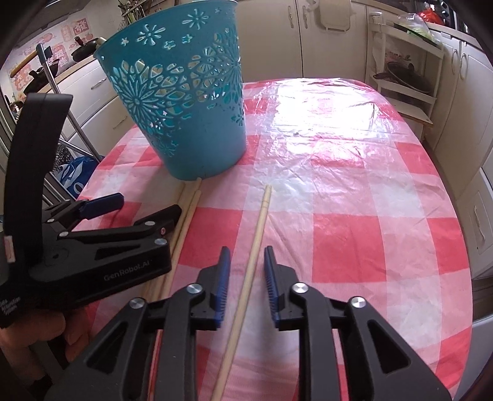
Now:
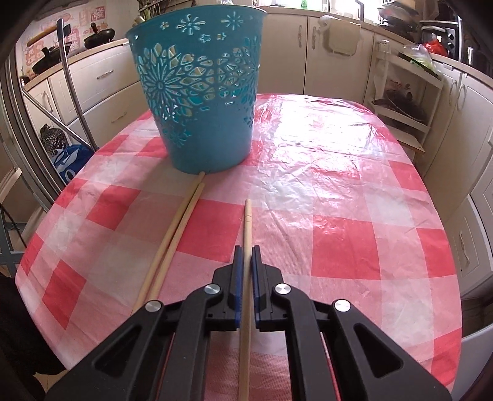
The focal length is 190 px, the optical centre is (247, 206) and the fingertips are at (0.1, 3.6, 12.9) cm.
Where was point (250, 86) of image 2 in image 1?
[232, 84]
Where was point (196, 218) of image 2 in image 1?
[195, 228]
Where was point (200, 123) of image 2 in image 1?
[185, 131]
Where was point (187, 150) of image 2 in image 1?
[179, 158]
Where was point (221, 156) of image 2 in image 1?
[215, 160]
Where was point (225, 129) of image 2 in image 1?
[212, 133]
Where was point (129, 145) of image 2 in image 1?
[127, 155]
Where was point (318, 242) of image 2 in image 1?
[319, 244]
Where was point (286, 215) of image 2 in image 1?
[285, 217]
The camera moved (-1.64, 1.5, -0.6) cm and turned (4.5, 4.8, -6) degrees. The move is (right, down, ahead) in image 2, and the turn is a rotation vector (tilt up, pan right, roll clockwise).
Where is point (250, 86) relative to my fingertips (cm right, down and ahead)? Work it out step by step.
Match in image 1: (232, 84)
Lens distortion: large, but it mostly cancels out here
With the camera's turn undone = (232, 84) rotated by (-4.5, -4.8, 6) degrees = (229, 102)
Shift in x = 229 - 250 = -21 px
Pixels from centre = 229 - 247 = -18 px
Depth = (focal length · move right - pixels from centre · move ahead) / shift = (190 · (-1.64) - (-18) · (-0.6)) / (-21) = (-311.6 - 10.8) / (-21) = -322.4 / (-21) = 15.4 cm
Right of the camera ≈ 0.3 cm
Down from the camera ≈ -11.3 cm
Offset = (right, down, depth) - fingertips = (0.3, -11.3, 15.4) - (0.1, 3.6, 12.9) = (0.2, -14.9, 2.5) cm
If I closed now, would that point be between the fingertips? no
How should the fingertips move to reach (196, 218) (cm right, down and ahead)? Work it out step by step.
Match in image 1: (195, 228)
Lens distortion: small
With the camera's turn undone = (195, 228) rotated by (-4.5, -4.8, 6) degrees = (174, 237)
Shift in x = 174 - 196 = -22 px
Pixels from centre = 174 - 247 = -73 px
Depth = (focal length · move right - pixels from centre · move ahead) / shift = (190 · (-1.64) - (-73) · (-0.6)) / (-22) = (-311.6 - 43.8) / (-22) = -355.4 / (-22) = 16.2 cm
Right of the camera ≈ -4.5 cm
Down from the camera ≈ 1.0 cm
Offset = (right, down, depth) - fingertips = (-4.5, 1.0, 16.2) - (0.1, 3.6, 12.9) = (-4.6, -2.6, 3.3) cm
If I closed now, would that point be between the fingertips? no
